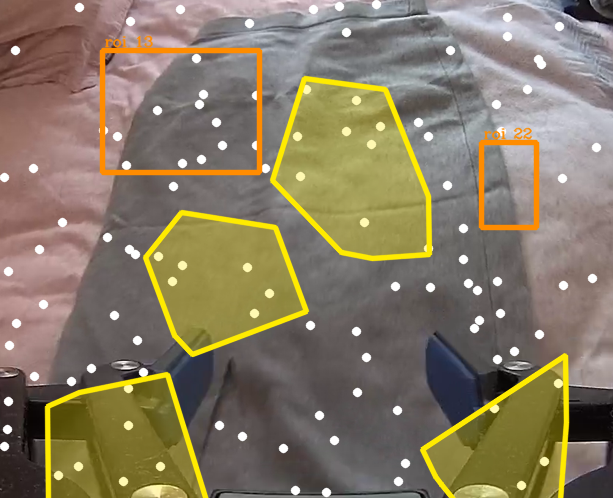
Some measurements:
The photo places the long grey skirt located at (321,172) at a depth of 53.8 cm.
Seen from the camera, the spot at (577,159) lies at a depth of 46.0 cm.
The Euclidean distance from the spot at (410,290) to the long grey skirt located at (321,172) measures 16.4 cm.
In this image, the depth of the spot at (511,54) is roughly 56.3 cm.
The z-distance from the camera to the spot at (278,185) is 53.9 cm.
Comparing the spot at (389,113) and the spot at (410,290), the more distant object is the spot at (389,113).
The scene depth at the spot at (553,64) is 53.9 cm.
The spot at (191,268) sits 50.6 cm from the camera.
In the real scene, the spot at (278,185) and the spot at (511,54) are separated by 31.1 cm, point to point.
